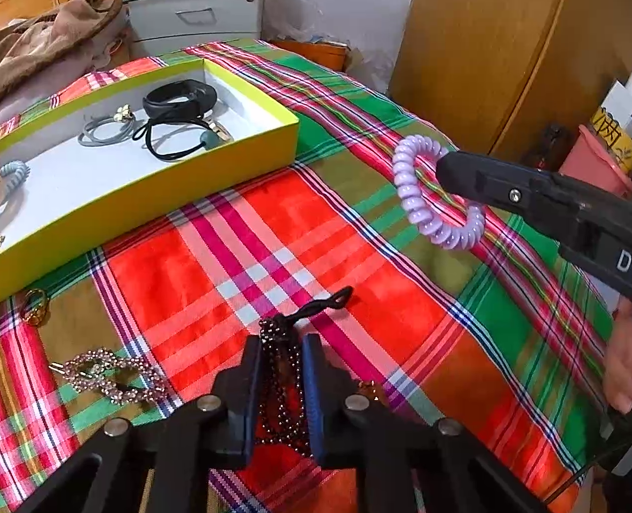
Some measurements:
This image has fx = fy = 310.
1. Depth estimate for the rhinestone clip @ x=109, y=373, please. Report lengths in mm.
approximately 102 mm
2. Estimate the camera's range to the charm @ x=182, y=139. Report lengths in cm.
approximately 19.6 cm
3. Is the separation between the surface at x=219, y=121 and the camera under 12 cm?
no
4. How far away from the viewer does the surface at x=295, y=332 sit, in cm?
approximately 13.2 cm
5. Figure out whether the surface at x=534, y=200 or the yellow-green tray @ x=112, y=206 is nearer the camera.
the surface at x=534, y=200
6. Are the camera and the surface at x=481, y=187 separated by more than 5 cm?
yes
